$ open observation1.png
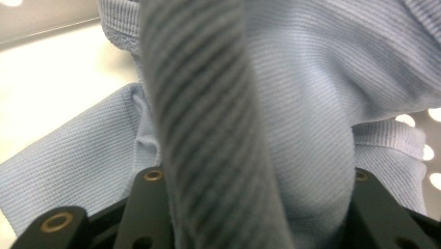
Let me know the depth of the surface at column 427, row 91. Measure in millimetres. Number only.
63
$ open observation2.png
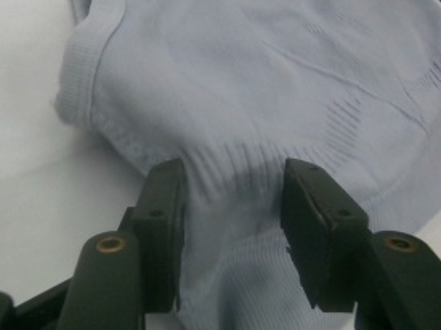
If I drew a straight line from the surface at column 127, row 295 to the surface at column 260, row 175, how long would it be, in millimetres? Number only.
53
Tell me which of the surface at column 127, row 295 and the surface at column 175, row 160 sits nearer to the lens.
surface at column 127, row 295
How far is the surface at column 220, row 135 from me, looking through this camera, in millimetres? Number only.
97
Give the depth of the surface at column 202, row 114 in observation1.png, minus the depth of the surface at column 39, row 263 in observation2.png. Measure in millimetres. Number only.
-71
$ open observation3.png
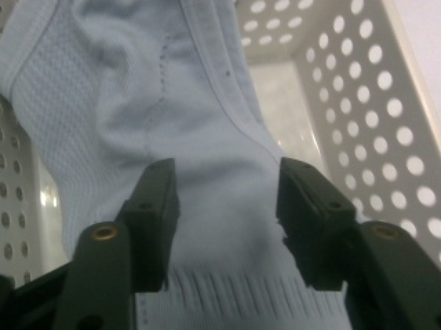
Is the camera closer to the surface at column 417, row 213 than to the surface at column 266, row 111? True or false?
true
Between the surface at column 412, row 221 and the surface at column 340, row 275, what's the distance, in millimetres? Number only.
100
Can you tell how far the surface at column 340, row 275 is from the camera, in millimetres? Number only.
78
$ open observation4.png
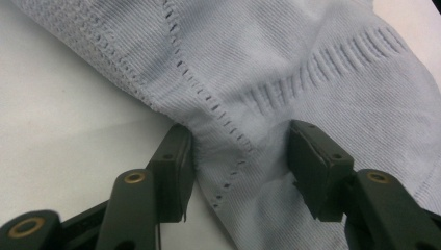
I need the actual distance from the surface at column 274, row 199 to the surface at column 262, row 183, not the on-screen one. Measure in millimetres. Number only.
9
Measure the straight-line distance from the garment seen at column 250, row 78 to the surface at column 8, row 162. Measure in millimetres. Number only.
93
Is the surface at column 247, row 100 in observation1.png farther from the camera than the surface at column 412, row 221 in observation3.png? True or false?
false
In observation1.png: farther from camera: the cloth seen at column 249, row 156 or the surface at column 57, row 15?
surface at column 57, row 15
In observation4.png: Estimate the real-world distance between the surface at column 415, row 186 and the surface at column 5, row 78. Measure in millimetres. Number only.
183
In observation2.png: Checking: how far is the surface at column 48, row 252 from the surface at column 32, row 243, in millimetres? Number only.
6
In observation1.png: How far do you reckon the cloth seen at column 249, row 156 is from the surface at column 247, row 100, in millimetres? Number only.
10
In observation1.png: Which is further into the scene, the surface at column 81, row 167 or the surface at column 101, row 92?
surface at column 101, row 92
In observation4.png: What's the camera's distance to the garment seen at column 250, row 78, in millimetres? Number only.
89
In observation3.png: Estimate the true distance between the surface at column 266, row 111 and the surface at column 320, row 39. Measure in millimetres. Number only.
57
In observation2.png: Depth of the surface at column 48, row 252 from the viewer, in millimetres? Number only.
113
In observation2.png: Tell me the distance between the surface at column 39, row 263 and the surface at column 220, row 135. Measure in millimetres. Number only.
73
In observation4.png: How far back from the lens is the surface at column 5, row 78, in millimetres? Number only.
87
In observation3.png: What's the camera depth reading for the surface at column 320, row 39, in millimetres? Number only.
195
